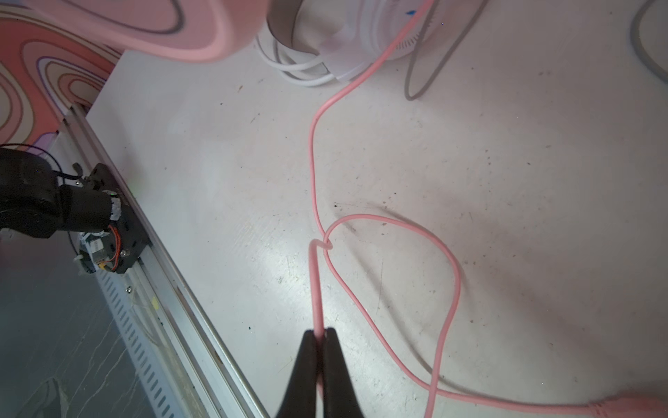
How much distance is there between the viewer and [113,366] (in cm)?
33.3

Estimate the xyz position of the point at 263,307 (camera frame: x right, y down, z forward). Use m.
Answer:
(-0.065, 0.106, 0.266)

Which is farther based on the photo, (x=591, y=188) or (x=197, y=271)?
(x=197, y=271)

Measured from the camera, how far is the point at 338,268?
0.243 meters

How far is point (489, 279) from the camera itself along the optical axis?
0.195 metres

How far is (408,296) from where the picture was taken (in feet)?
0.703

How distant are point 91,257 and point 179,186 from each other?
21.1cm

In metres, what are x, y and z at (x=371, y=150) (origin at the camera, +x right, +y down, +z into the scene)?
(0.053, -0.057, 0.250)

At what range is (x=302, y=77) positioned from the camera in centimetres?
29.8

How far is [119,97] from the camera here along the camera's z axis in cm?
44.7

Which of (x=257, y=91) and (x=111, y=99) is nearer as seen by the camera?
(x=257, y=91)

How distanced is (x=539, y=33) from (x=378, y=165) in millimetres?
176

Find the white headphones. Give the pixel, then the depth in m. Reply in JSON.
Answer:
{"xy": [361, 25], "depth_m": 0.202}

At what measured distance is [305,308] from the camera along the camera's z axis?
24.8 centimetres

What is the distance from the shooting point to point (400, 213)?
0.229 m

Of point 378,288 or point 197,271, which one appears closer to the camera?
point 378,288

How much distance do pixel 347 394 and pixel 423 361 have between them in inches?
7.09

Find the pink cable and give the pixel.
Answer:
(313, 169)

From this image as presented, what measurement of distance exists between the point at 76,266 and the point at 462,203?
593 mm
